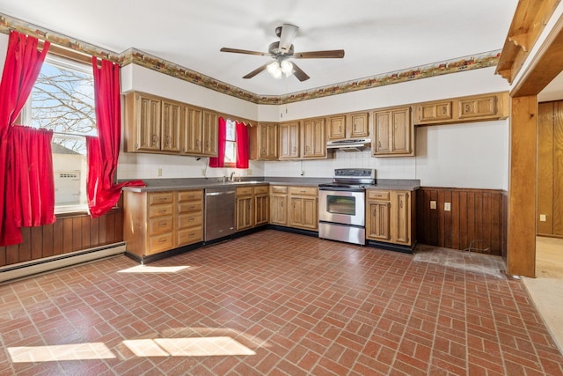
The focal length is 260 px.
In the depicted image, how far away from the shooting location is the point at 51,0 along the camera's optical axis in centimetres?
258

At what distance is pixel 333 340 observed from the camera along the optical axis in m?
1.88

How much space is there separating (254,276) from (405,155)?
3042mm

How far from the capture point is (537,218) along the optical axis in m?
4.75

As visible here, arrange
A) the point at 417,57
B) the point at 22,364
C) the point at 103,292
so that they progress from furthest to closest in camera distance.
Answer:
the point at 417,57, the point at 103,292, the point at 22,364

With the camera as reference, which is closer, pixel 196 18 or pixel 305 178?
pixel 196 18

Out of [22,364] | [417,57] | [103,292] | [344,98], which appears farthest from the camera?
[344,98]

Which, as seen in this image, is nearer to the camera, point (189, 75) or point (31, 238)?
point (31, 238)

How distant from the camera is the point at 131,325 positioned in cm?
205

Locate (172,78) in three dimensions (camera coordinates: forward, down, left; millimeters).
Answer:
(4062, -1691, 1684)

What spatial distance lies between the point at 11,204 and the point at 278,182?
3.81 metres

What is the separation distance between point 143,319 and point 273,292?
1145mm

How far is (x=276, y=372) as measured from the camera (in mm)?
1577

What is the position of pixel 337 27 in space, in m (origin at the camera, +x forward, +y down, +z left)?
(3.03, -1.85, -0.65)

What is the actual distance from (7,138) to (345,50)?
4071mm

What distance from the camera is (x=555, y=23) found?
173cm

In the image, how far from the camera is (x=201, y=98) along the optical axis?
177 inches

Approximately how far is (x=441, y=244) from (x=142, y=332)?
4203 mm

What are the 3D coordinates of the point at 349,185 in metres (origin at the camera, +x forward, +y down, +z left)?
(4.50, -0.05, -1.17)

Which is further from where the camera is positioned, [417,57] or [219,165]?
[219,165]

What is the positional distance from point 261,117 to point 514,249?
468cm

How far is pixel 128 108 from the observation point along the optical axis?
3.73m

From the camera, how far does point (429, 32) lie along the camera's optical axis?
122 inches
